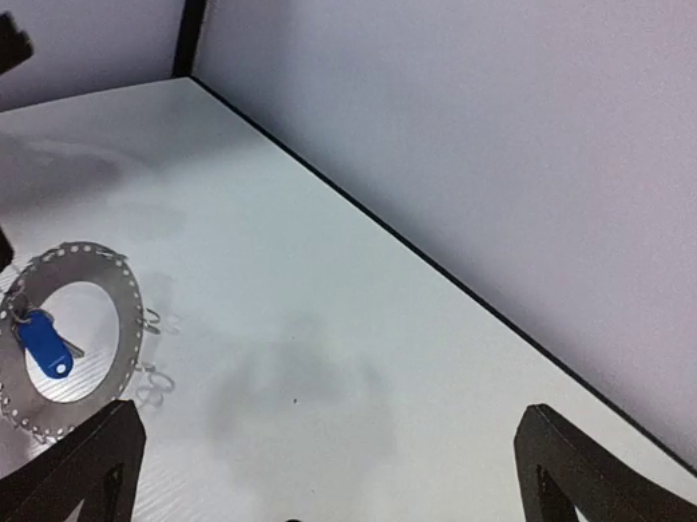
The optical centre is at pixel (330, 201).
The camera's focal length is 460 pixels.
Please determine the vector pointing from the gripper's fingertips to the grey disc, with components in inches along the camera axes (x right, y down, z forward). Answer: (-6.4, -0.5, 6.2)
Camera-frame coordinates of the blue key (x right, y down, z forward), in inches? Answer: (-6.7, 3.0, 8.7)
